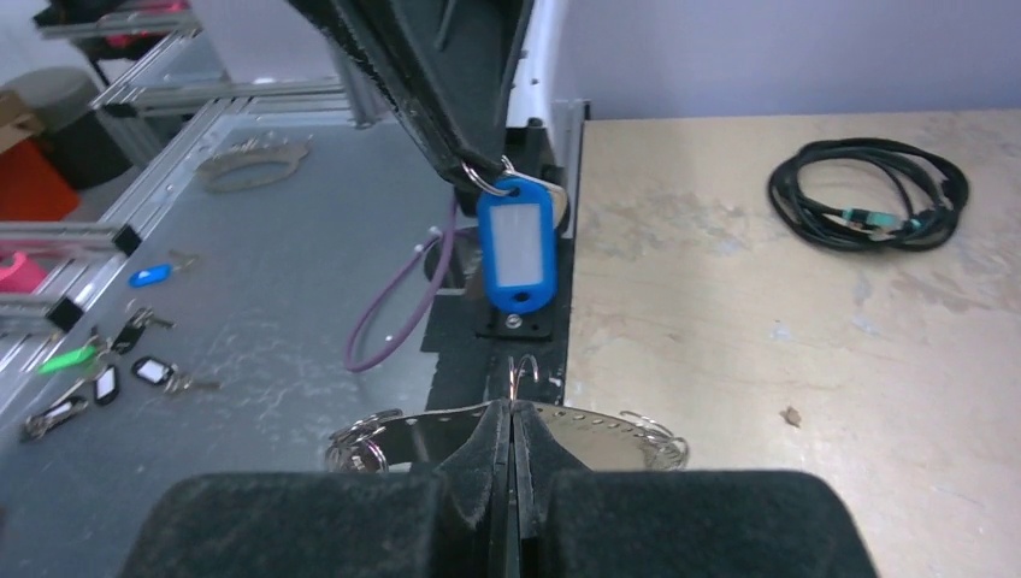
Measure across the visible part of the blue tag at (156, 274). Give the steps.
True size: about 4.7 cm
Endpoints: (129, 281), (173, 270)
Apparent size = sqrt((173 - 129)^2 + (281 - 270)^2) = 45 px
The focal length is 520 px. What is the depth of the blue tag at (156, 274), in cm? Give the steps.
Distance = focal length * true size / apparent size = 520 * 4.7 / 45 = 54.3 cm
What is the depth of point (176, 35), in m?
1.15
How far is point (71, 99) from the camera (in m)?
2.08
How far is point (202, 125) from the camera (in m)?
0.78
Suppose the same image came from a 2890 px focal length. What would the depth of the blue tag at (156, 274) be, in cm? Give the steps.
Distance = focal length * true size / apparent size = 2890 * 4.7 / 45 = 301.8 cm
